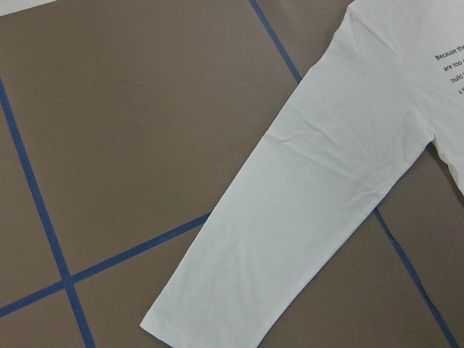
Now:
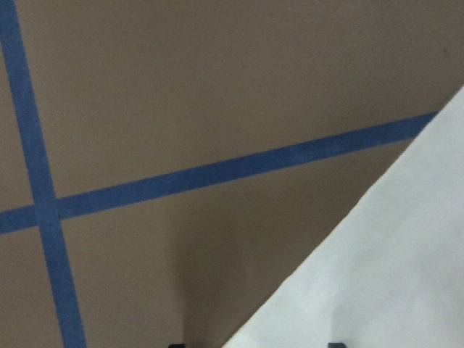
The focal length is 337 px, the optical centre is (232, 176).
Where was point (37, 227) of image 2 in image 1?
[64, 288]
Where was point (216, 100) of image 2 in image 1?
[127, 225]
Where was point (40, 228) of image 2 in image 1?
[65, 289]
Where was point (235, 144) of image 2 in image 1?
[137, 240]
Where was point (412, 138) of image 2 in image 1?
[204, 223]
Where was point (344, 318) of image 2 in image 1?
[189, 297]
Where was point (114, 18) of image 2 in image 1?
[84, 203]
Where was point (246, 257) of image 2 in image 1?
[148, 282]
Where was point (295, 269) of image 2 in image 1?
[167, 282]
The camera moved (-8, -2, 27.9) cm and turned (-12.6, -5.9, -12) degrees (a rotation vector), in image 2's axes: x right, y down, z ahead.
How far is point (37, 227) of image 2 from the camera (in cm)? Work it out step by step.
Same point in image 1: (64, 288)
Lens distortion: small
With the camera's turn undone = (64, 288) rotated by (12.6, 5.9, 12) degrees = (100, 177)
Disparity in x = 100 - 37 = 63 px
Pixels from centre = 100 - 232 = -132 px
Depth = (focal length * move right - pixels from centre * move ahead) / disparity = (337 * (-8) - (-132) * 27.9) / 63 = (-2696 - (-3682.8)) / 63 = 986.8 / 63 = 15.7 cm
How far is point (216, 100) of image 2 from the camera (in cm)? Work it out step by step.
Same point in image 1: (127, 225)
Lens distortion: small
With the camera's turn undone = (127, 225) rotated by (12.6, 5.9, 12) degrees = (164, 132)
Disparity in x = 164 - 216 = -52 px
Pixels from centre = 164 - 232 = -68 px
Depth = (focal length * move right - pixels from centre * move ahead) / disparity = (337 * (-8) - (-68) * 27.9) / (-52) = (-2696 - (-1897.2)) / (-52) = -798.8 / (-52) = 15.4 cm
